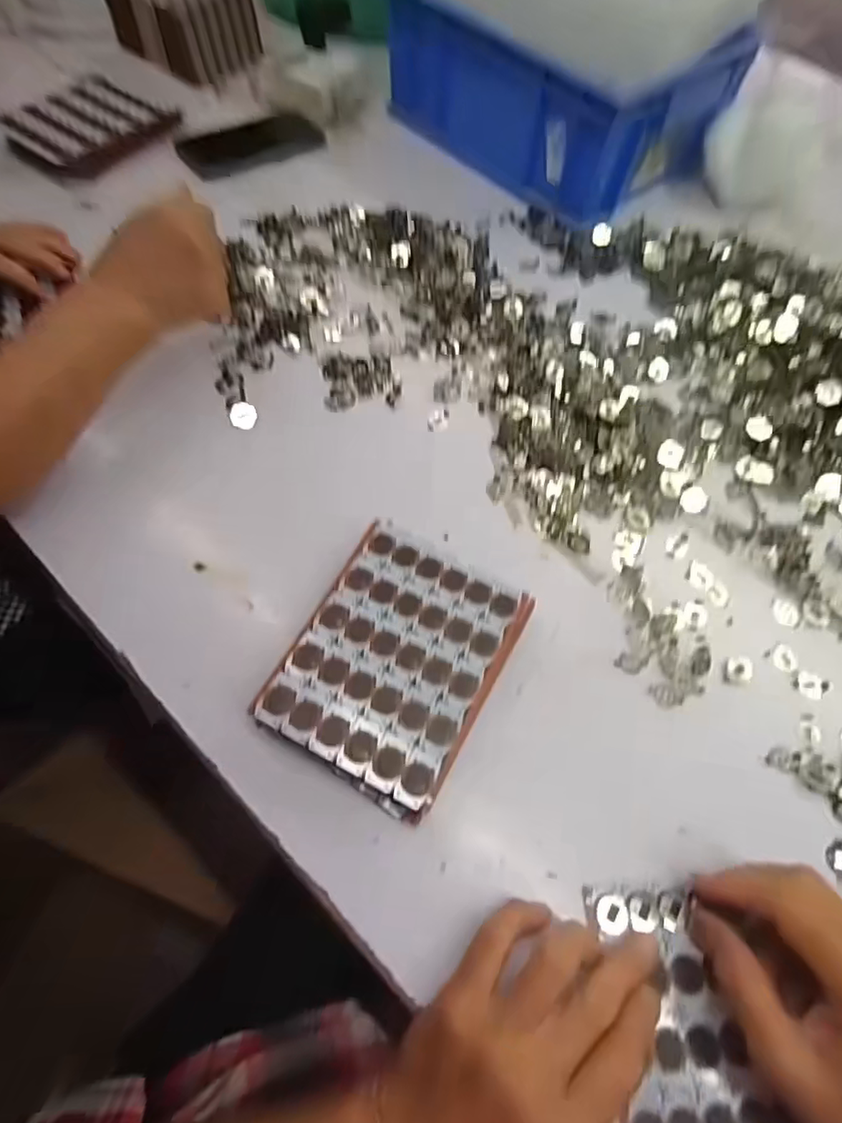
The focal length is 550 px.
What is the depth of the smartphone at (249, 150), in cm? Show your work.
Edges: (183, 162), (318, 125)
Real span across the view ≈ 16.3 cm
Span in pixels = √((318 - 183)² + (162 - 125)²) = 140 px
Distance from the camera = focal length · real span / span in pixels = 550 · 16.3 / 140 = 64.0 cm
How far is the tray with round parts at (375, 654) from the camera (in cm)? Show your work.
Edges: (457, 563), (336, 774)
Real span across the view ≈ 15.5 cm
Span in pixels = √((457 - 336)² + (774 - 563)²) = 243 px
Distance from the camera = focal length · real span / span in pixels = 550 · 15.5 / 243 = 35.1 cm
